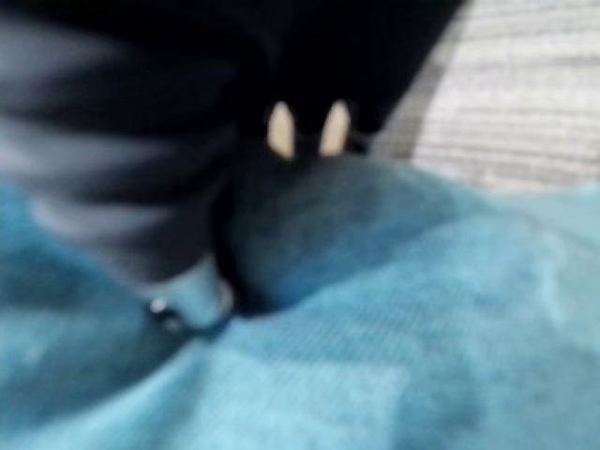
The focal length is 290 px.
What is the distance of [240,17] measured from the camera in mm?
70

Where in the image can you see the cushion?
(376, 327)
